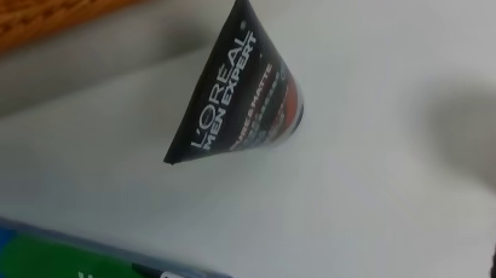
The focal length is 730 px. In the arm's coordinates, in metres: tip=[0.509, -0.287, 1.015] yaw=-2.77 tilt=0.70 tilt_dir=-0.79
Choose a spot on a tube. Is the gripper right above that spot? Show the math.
Tube: at (238, 85)
Where the gripper would land: (373, 239)
Offset right in the image ≈ -0.043 m
Offset up in the image ≈ 0.066 m
Image right, in the arm's axes = (cos(yaw), sin(yaw)) = (cos(-2.77), sin(-2.77)) = (-0.932, -0.363)
Image up, in the arm's axes = (-sin(yaw), cos(yaw)) = (0.363, -0.932)
Move = offset right × image right + offset up × image up = -0.043 × (-0.932, -0.363) + 0.066 × (0.363, -0.932) = (0.064, -0.046) m
Target = tip + move = (0.509, -0.287) + (0.064, -0.046) = (0.573, -0.333) m
Length of the move = √(0.064² + (-0.046)²) = 0.079 m
Lined up (within 0.02 m)? 0.079 ≥ 0.02, so no
